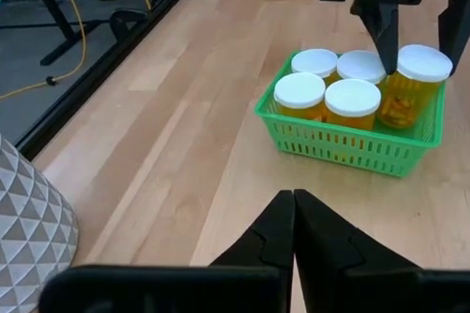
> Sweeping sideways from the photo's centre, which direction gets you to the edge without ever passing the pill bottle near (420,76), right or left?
left
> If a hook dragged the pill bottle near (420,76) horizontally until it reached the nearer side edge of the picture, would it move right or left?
right
